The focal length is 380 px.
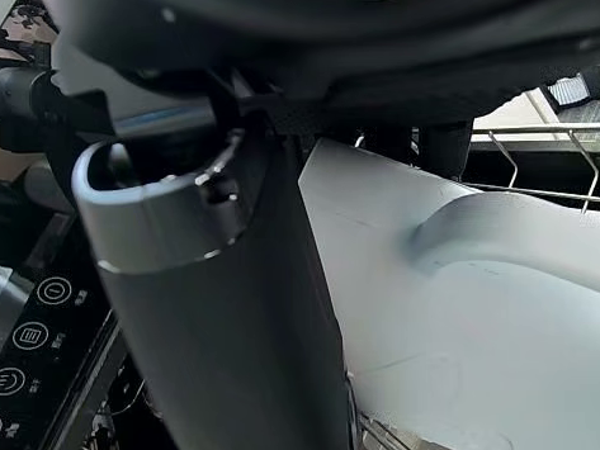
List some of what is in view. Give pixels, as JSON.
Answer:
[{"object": "handle", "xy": [591, 265]}]

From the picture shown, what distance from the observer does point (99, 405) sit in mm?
224

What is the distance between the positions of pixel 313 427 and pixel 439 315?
4.3 cm

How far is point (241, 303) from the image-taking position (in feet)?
0.21

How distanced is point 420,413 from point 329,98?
0.300 ft

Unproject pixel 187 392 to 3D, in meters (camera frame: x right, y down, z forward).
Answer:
(-0.019, 0.029, 0.069)

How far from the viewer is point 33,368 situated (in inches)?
8.08

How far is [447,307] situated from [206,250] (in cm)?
6.8

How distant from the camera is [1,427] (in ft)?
0.66

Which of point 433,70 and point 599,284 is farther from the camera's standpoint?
point 599,284

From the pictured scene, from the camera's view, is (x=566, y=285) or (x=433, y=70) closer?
(x=433, y=70)

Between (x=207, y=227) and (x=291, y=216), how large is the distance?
0.052 feet

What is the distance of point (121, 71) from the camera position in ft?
0.19

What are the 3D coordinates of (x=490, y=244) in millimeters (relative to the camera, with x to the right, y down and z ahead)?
(43, 4, 83)

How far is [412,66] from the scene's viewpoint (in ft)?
0.17

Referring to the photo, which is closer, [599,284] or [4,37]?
[599,284]

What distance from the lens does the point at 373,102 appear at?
0.06 metres

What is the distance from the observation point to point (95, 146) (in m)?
0.06
